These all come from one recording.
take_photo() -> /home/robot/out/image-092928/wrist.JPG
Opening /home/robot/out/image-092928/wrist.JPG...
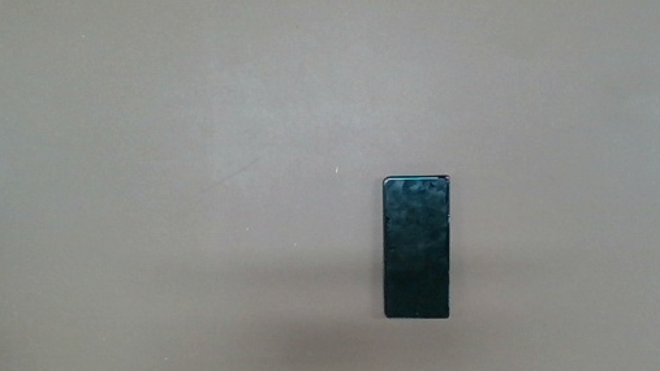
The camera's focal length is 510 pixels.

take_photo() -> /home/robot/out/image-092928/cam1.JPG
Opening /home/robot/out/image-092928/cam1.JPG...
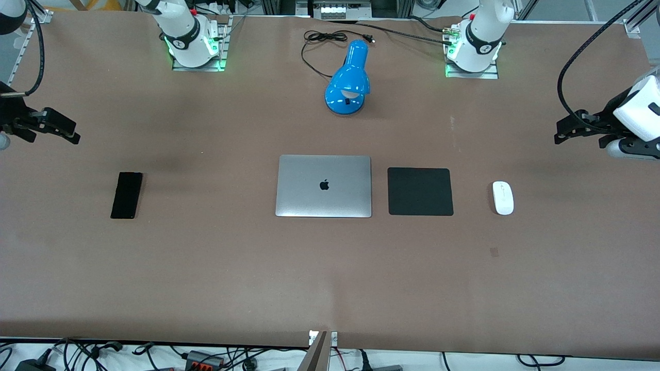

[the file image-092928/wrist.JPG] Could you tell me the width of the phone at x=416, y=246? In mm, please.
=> 72
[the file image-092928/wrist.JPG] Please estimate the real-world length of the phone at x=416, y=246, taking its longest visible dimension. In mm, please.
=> 156
